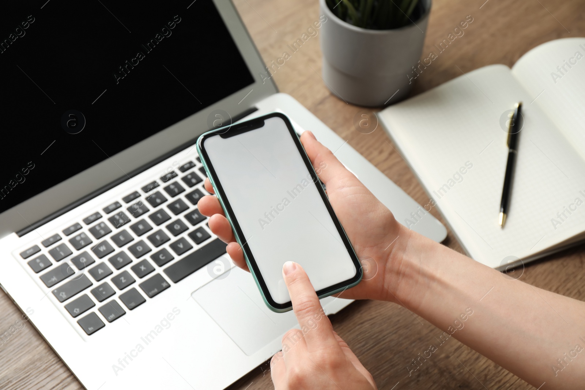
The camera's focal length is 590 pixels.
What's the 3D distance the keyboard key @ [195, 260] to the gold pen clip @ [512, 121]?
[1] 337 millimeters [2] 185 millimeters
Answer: 1
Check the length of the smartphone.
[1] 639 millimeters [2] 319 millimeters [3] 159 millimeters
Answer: 3
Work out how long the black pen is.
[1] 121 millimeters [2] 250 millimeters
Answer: 1
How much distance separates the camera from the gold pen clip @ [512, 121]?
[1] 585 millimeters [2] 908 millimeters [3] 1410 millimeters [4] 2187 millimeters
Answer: 1
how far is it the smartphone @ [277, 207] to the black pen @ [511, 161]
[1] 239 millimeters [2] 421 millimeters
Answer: 1
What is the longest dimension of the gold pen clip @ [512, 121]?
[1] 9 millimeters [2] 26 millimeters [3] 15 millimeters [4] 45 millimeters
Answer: 4
